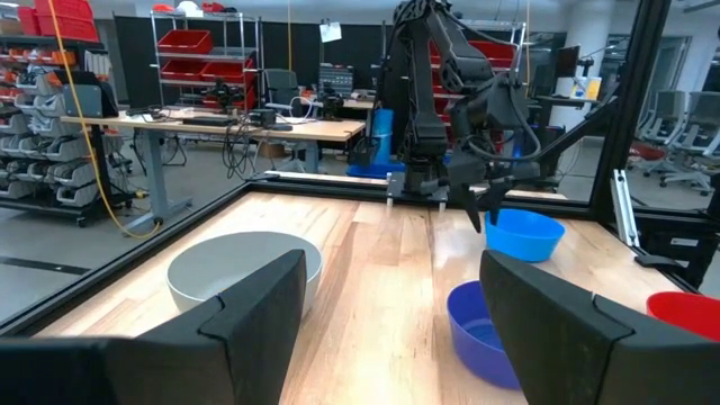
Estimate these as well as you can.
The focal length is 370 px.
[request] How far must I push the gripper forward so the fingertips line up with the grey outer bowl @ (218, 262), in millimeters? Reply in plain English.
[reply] Moving straight along its axis, the tool tip reaches the level of the grey outer bowl @ (218, 262) after 286 millimeters.
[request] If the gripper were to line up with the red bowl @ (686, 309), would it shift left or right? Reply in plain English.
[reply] Relative to the end effector, the red bowl @ (686, 309) falls on the right.
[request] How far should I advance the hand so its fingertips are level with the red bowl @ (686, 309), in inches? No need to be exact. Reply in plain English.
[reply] Along where the gripper points, the separation between its tips and the red bowl @ (686, 309) is 9 inches.
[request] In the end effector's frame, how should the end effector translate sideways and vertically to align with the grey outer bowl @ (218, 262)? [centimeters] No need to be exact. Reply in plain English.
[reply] To center the grey outer bowl @ (218, 262) on the tool axis, the gripper moves 18 centimeters left and 16 centimeters down.
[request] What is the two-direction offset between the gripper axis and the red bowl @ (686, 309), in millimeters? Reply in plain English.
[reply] The alignment correction needed for the red bowl @ (686, 309) in the end effector's frame is 333 millimeters right and 180 millimeters down.
